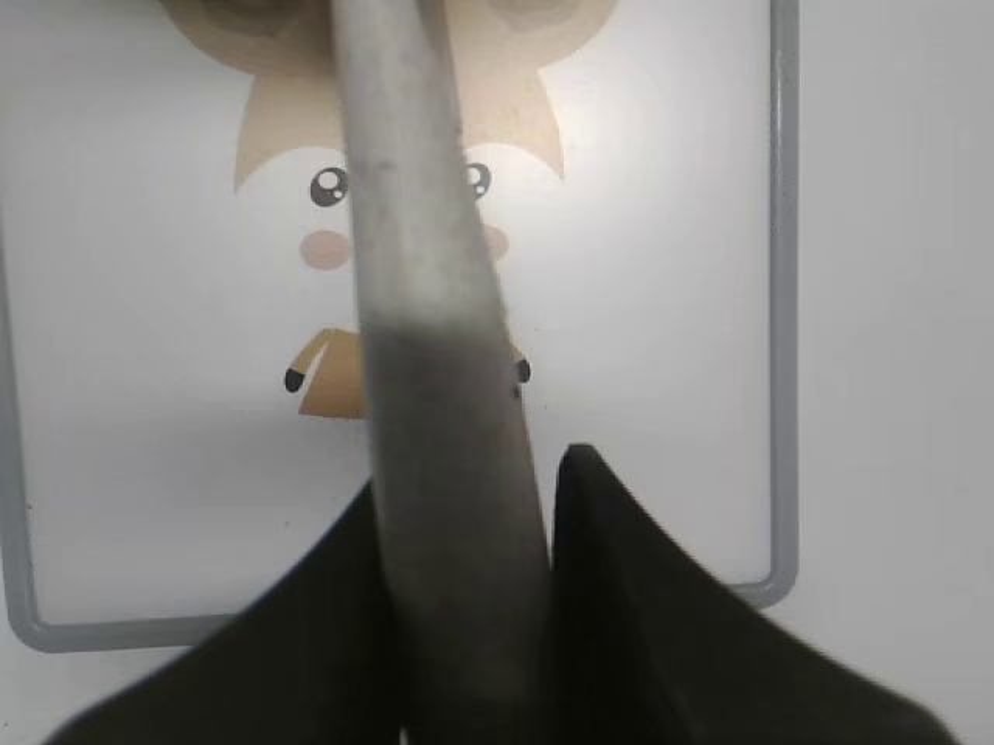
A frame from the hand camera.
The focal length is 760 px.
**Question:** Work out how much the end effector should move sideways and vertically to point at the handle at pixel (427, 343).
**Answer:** Left by 0.3 in, then up by 1.5 in.

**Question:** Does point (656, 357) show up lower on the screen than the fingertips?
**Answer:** No.

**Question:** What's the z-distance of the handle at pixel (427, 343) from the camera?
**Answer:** 3.3 in.

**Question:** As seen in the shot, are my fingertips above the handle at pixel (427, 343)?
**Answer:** No.

